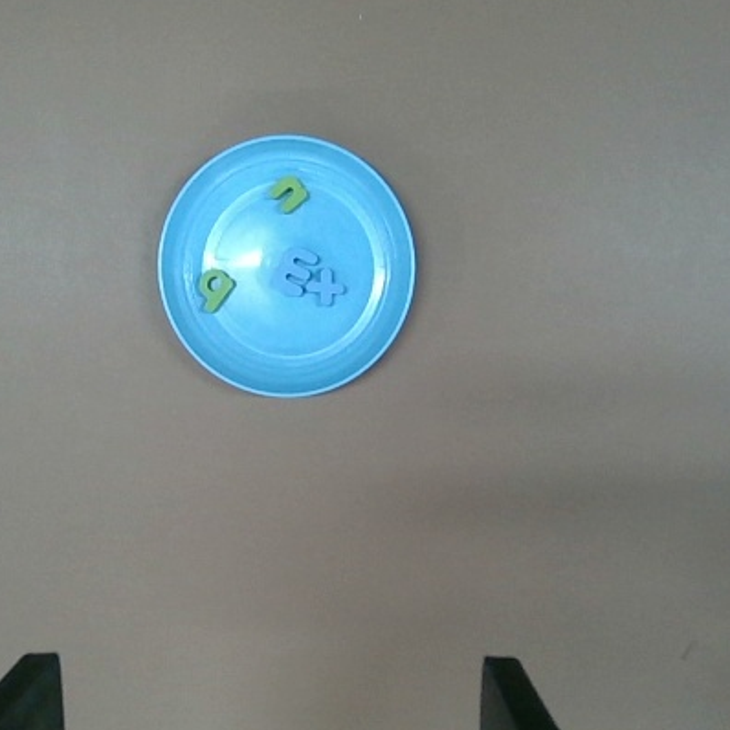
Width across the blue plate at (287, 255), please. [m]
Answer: roughly 0.197 metres
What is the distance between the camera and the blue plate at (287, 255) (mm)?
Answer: roughly 565 millimetres
